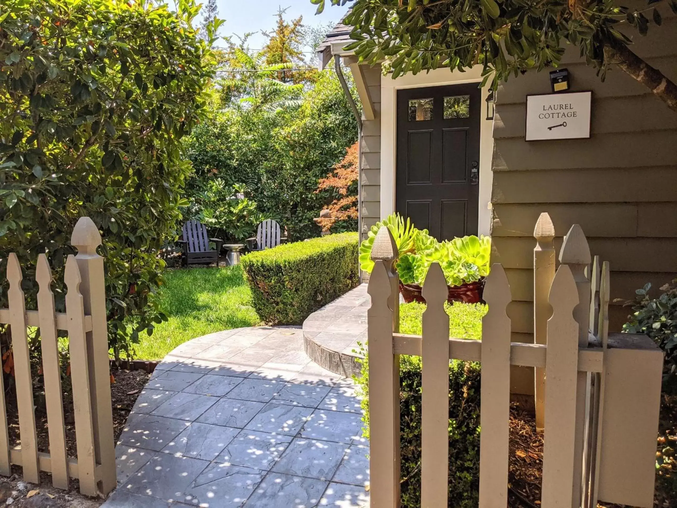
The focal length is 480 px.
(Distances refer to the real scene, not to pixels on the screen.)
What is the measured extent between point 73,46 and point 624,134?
2.79m

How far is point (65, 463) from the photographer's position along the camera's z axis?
2.04m

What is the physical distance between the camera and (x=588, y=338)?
4.44 ft

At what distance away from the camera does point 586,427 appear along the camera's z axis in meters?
1.51

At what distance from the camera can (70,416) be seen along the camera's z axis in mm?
2816

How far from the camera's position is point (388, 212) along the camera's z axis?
579cm

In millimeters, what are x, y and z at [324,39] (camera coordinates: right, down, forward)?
(-162, -2561, 5668)

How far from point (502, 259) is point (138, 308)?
226 cm

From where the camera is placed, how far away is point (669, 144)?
2438mm

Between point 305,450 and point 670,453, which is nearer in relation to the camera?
point 670,453

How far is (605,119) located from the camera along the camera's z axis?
8.27 feet

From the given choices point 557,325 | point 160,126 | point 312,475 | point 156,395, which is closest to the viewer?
point 557,325

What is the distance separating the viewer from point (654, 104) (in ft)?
8.00

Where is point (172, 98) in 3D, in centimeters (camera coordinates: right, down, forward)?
(-94, -88, 270)

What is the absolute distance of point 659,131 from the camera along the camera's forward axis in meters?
2.44

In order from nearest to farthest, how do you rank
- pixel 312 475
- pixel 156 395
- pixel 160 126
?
pixel 312 475
pixel 160 126
pixel 156 395

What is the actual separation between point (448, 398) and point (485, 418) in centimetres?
14

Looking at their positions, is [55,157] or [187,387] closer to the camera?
[55,157]

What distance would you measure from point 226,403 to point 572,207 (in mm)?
2339

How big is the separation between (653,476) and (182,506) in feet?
5.58

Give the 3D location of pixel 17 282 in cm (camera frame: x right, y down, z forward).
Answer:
(-138, 12, 204)

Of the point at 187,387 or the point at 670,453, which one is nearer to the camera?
the point at 670,453

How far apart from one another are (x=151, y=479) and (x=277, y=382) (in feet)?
4.03
